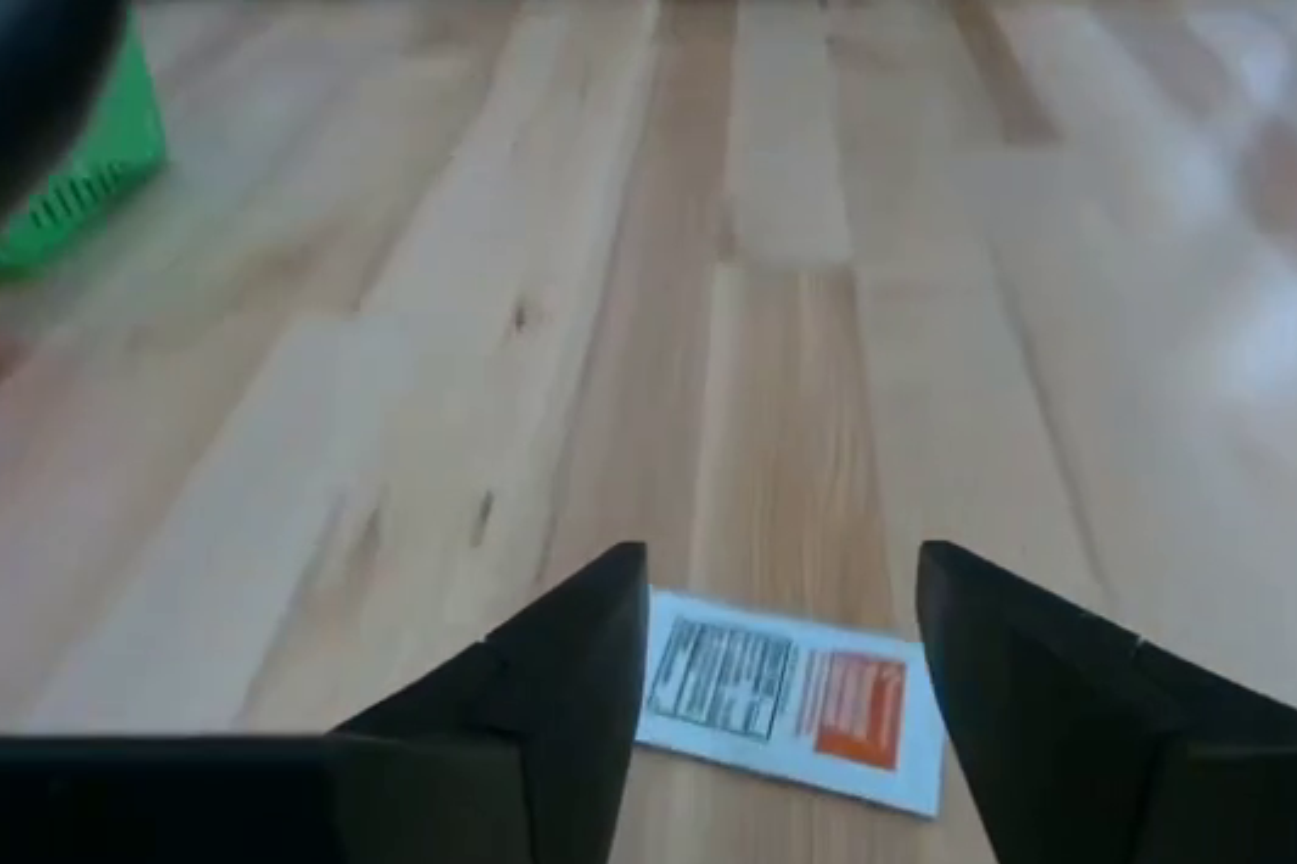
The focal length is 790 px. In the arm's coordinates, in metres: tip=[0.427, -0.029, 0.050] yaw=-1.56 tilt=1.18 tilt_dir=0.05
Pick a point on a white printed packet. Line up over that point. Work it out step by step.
White printed packet: pixel (789, 697)
Where the gripper would land: (796, 757)
Gap right in the picture ≈ -0.001 m
Gap up in the picture ≈ 0.011 m
Picture right, in the arm's axes = (cos(yaw), sin(yaw)) = (cos(-1.56), sin(-1.56)) = (0.011, -1.000)
Picture up, in the arm's axes = (-sin(yaw), cos(yaw)) = (1.000, 0.011)
Move = gap right × picture right + gap up × picture up = -0.001 × (0.011, -1.000) + 0.011 × (1.000, 0.011) = (0.011, 0.001) m
New position = tip + move = (0.427, -0.029) + (0.011, 0.001) = (0.438, -0.028) m
Distance to move = √(0.011² + 0.001²) = 0.011 m
Lined up to begin with (within 0.02 m)? 0.011 < 0.02, so yes
